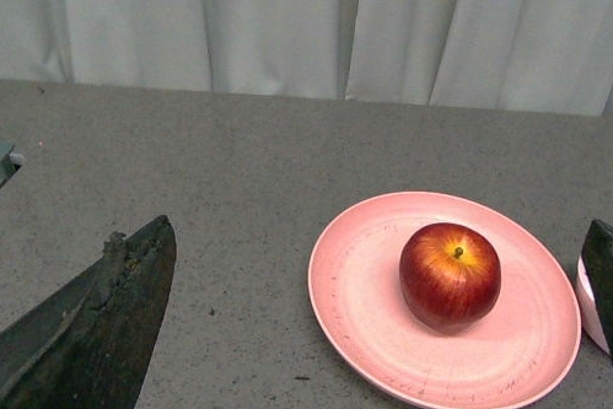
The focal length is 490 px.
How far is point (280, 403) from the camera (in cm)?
35.0
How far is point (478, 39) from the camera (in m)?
0.66
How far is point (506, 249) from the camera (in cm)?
47.0
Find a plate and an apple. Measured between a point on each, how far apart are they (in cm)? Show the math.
Plate: pixel (515, 355), depth ≈ 38.8 cm
Apple: pixel (449, 265), depth ≈ 37.0 cm
Offset across the image ≈ 9.6 cm
Depth offset = 38.8 - 37.0 = 1.8 cm
Straight-line distance = sqrt(offset across the image^2 + depth offset^2) = sqrt(9.6^2 + 1.8^2) = 9.8 cm
